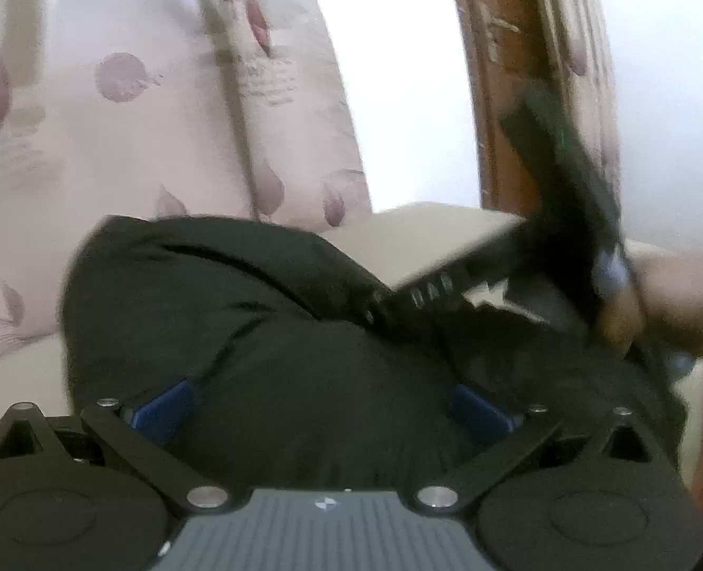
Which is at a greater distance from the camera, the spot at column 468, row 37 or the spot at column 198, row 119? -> spot at column 468, row 37
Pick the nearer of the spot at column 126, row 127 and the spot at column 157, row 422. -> spot at column 157, row 422
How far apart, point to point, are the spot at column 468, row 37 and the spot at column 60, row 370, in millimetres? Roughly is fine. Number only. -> 1062
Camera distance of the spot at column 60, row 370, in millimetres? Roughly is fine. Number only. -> 378
